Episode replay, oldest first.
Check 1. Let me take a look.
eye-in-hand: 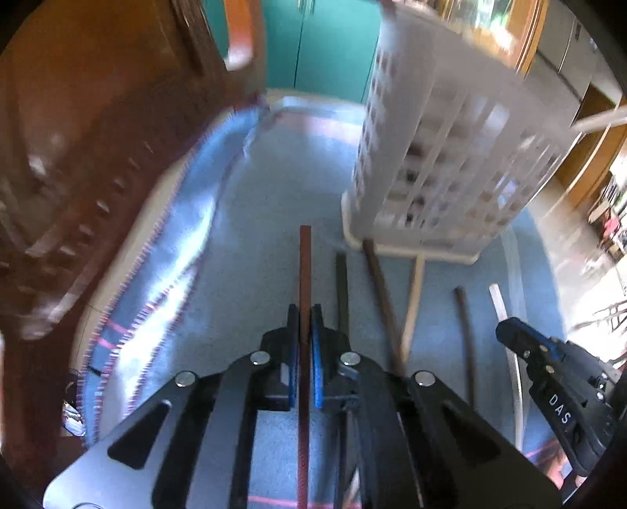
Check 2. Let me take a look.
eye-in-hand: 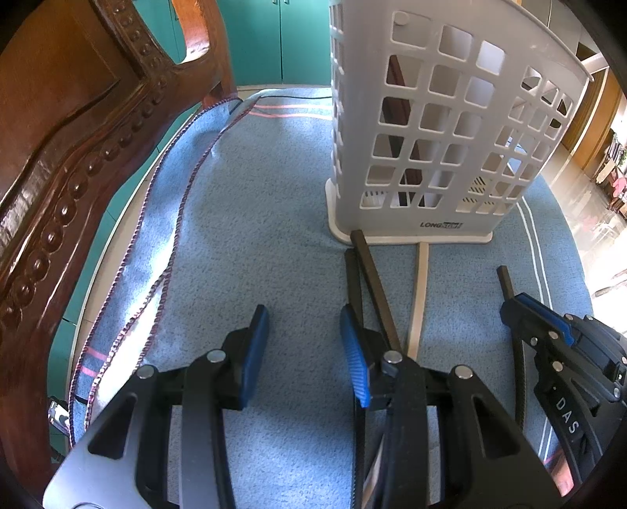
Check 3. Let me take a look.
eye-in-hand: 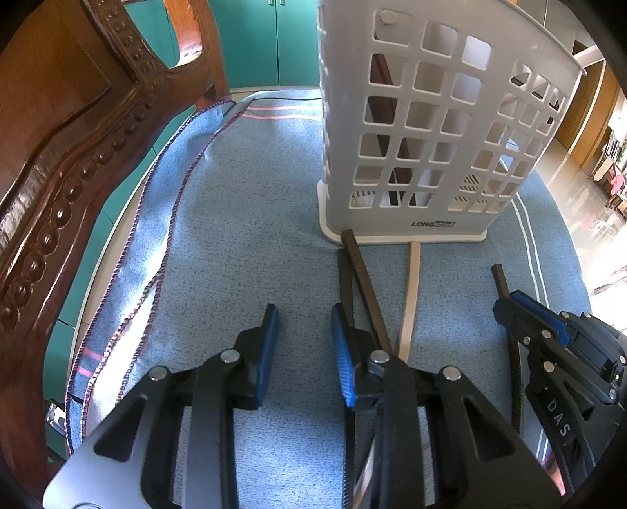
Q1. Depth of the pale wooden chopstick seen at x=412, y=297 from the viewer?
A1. The pale wooden chopstick seen at x=412, y=297 lies at roughly 12.6 cm from the camera.

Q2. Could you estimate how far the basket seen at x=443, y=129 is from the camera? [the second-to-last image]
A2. The camera sees the basket seen at x=443, y=129 at a depth of 7.9 cm.

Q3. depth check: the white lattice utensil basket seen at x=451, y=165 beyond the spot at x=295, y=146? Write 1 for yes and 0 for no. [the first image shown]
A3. 0

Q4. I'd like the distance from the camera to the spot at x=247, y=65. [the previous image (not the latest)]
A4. The spot at x=247, y=65 has a depth from the camera of 106.2 cm.

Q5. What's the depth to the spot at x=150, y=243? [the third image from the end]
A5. From where the picture was taken, the spot at x=150, y=243 is about 15.3 cm away.

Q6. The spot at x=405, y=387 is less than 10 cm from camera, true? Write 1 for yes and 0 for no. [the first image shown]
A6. 1

